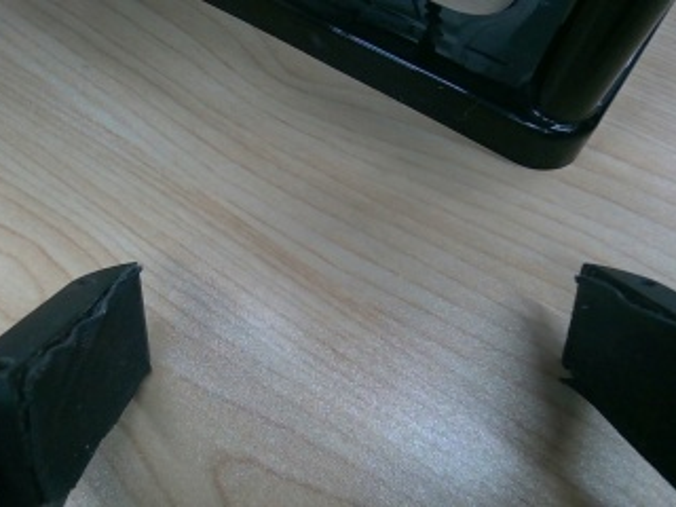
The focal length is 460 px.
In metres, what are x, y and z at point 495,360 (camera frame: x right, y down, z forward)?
(0.034, 0.023, 0.100)

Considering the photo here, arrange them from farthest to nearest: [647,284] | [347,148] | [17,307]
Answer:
[347,148] → [17,307] → [647,284]

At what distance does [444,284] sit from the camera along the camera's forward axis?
108mm

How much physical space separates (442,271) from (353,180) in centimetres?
3.3

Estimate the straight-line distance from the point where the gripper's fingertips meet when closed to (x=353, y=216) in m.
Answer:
0.016

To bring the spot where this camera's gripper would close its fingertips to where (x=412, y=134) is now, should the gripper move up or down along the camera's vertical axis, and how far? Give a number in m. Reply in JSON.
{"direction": "up", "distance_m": 0.040}

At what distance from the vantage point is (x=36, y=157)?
0.395 feet

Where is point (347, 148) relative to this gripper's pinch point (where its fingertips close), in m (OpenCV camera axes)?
(-0.001, -0.035, 0.013)

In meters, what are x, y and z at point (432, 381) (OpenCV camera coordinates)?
(0.020, 0.027, 0.097)

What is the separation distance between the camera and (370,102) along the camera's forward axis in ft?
0.439

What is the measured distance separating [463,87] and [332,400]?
8.5 centimetres

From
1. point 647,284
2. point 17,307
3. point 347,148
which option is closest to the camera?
point 647,284

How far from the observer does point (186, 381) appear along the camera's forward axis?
0.095m

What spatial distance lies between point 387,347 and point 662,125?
0.342 ft

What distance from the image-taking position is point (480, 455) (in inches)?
3.58

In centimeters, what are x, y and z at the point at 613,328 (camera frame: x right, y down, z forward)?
(4.4, 1.2, 7.6)

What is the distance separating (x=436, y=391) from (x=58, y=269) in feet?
0.297

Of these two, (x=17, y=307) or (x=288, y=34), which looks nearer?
(x=17, y=307)

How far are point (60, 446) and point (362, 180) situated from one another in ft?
0.287

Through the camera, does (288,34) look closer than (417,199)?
No

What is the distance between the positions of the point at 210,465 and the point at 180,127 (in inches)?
3.48

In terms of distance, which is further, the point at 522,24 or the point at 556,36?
the point at 522,24

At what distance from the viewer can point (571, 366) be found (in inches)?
3.77

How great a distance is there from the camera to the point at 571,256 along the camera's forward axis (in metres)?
0.112

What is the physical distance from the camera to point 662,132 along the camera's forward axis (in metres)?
0.132

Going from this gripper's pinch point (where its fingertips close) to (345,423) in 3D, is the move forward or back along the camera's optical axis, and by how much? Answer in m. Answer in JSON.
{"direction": "back", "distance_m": 0.020}

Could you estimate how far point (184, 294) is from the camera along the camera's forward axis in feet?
0.341
